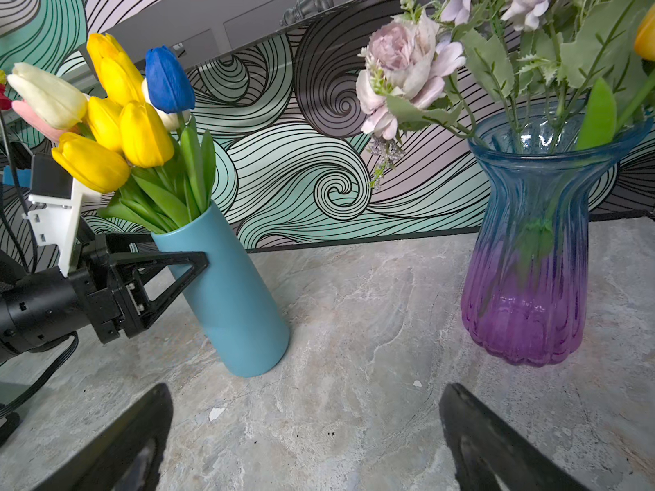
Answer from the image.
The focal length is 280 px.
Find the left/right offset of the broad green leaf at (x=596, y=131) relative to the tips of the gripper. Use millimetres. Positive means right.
+177
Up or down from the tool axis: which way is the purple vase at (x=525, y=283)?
down
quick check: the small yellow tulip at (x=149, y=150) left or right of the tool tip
left
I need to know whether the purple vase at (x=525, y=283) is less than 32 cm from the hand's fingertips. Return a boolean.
True
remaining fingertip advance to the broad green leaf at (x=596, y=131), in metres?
0.116
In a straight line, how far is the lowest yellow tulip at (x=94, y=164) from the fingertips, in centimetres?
22.4
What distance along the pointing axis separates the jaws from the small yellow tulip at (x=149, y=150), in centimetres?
16.7
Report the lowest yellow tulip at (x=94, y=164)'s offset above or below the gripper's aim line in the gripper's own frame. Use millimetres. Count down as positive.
-44
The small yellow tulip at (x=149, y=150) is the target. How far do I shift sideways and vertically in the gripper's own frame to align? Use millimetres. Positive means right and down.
(-126, -51)
